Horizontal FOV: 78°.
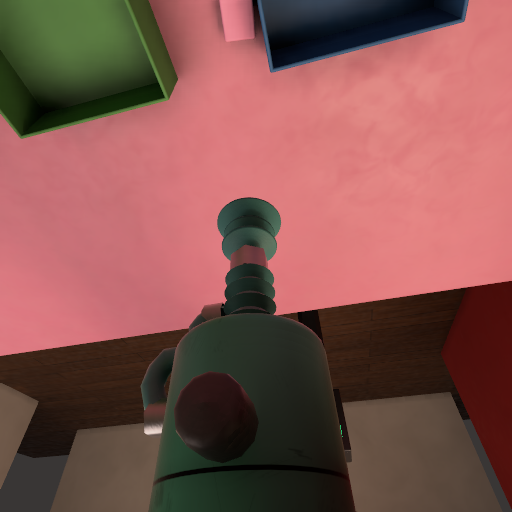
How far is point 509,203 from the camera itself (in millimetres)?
397

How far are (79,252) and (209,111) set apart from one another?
0.28 metres

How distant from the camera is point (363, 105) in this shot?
1.009 feet

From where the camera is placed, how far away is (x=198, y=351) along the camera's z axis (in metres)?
0.07

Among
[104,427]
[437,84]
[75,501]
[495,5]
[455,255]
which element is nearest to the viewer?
[495,5]

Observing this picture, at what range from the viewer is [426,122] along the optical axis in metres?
0.32

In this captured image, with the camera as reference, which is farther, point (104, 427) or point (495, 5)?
point (104, 427)

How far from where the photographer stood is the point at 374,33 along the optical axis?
0.24m

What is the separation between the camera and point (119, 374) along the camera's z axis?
253.2cm

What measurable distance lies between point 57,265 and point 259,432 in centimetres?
50.0

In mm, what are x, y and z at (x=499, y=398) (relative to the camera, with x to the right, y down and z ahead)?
(1281, 750, 1668)

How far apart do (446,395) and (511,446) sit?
1411 mm

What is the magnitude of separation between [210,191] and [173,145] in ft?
0.22

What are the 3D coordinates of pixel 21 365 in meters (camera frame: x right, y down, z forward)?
(-1.763, 0.823, 2.384)

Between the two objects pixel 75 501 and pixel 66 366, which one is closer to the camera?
pixel 66 366

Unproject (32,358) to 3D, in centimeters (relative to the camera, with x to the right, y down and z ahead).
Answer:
(-162.7, 74.6, 230.8)

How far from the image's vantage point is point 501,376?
1.61 m

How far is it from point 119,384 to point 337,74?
2.96 meters

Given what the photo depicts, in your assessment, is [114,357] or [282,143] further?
[114,357]

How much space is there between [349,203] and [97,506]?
3.89 m

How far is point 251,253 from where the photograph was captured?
10.5 cm

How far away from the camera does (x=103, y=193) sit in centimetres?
37.4

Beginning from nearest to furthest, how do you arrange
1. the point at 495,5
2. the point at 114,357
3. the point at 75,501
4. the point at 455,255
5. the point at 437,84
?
the point at 495,5
the point at 437,84
the point at 455,255
the point at 114,357
the point at 75,501
